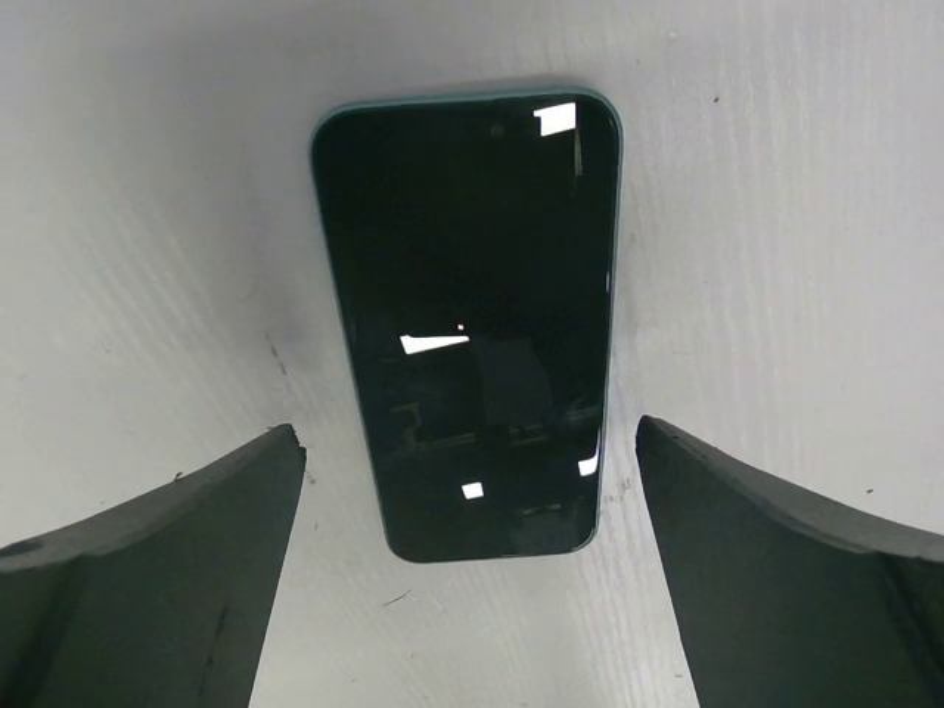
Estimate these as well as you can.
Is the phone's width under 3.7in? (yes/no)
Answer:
Yes
